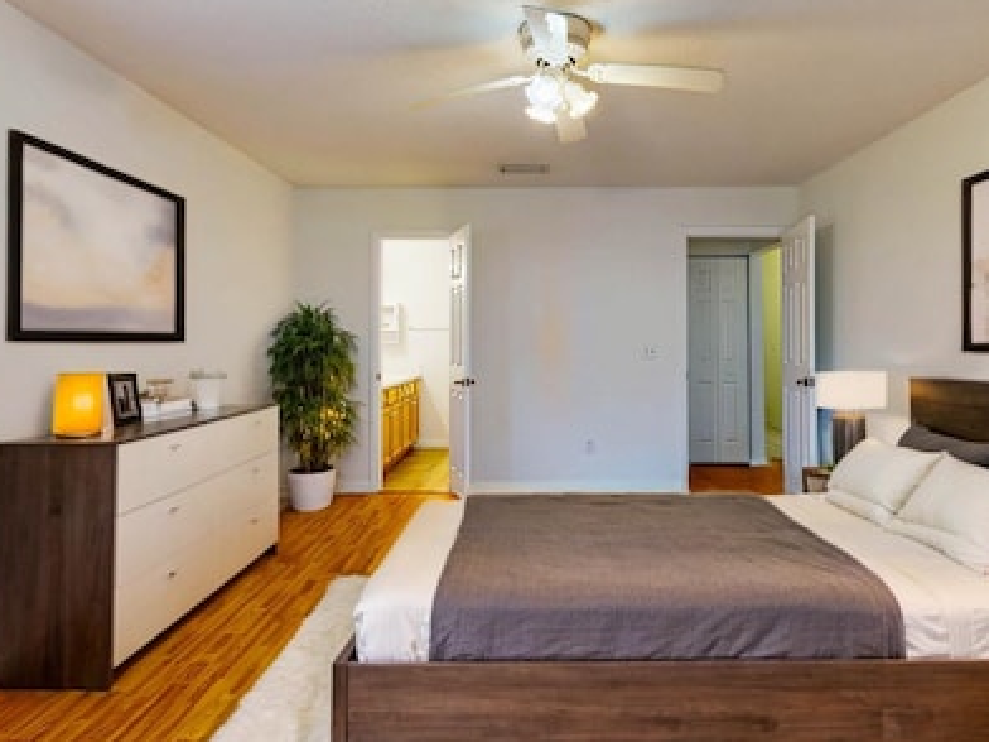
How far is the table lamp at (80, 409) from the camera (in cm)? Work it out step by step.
Edges: (80, 371), (80, 438)
Actual span ≈ 25.6 cm
Apparent span = 438 − 371 = 67 px
Focal length ≈ 720 px
Depth = focal length × actual span / apparent span = 720 × 25.6 / 67 = 275.1 cm
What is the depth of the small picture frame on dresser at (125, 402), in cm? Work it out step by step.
Edges: (121, 372), (128, 424)
Actual span ≈ 23.8 cm
Apparent span = √((128 − 121)² + (424 − 372)²) = 52 px
Depth = focal length × actual span / apparent span = 720 × 23.8 / 52 = 329.5 cm
